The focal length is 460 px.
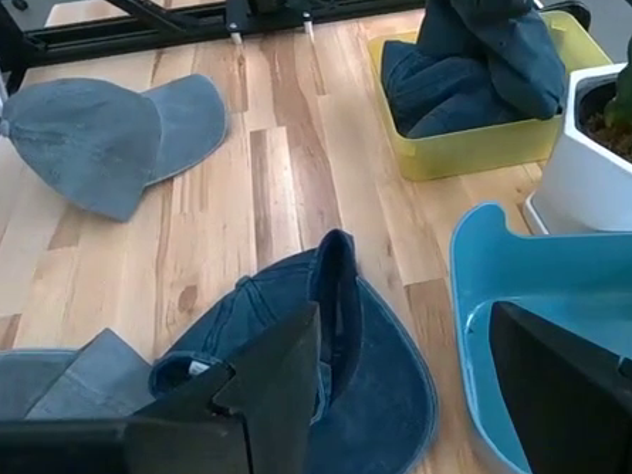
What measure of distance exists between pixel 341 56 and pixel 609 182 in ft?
1.470

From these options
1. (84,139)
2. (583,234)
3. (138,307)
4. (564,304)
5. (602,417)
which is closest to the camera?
(602,417)

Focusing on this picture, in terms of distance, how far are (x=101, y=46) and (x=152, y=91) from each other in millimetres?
218

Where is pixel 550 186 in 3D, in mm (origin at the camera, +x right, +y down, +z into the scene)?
(200, -43, 373)

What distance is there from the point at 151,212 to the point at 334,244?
9.24 inches

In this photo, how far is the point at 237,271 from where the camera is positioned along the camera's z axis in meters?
0.453

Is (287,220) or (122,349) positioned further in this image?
(287,220)

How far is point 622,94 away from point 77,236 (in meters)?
0.522

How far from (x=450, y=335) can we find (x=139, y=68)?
594 millimetres

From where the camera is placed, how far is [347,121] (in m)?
0.569

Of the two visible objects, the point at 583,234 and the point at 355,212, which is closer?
the point at 583,234

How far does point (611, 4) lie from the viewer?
2.169 metres

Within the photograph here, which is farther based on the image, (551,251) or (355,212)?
(355,212)

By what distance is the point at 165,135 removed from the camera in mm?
539

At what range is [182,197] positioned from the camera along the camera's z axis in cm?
52.4

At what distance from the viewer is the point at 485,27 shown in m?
0.425

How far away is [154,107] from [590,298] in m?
0.502

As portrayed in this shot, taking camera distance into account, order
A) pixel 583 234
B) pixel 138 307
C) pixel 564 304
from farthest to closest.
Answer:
1. pixel 138 307
2. pixel 564 304
3. pixel 583 234

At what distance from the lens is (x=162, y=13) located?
0.715 metres

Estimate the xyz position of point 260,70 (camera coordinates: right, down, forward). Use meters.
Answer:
(-0.076, -0.234, 0.661)

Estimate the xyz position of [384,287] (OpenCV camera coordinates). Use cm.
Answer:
(6.3, 4.6, 41.8)

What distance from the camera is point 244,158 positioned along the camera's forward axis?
550 millimetres

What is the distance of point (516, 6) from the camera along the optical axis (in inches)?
15.72
